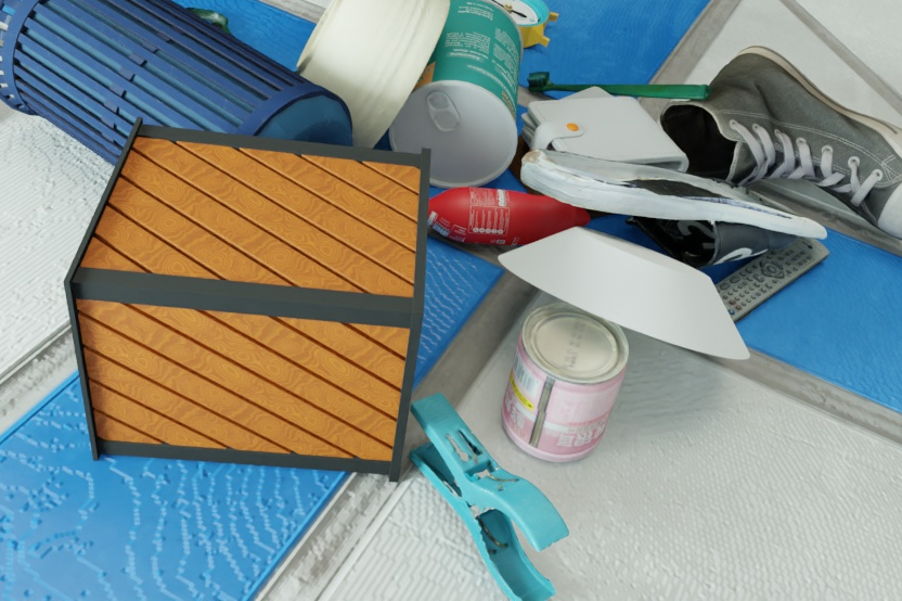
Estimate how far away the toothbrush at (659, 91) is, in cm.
86.9
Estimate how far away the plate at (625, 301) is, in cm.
65.1
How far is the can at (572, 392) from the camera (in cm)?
60.7
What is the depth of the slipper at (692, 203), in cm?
73.6
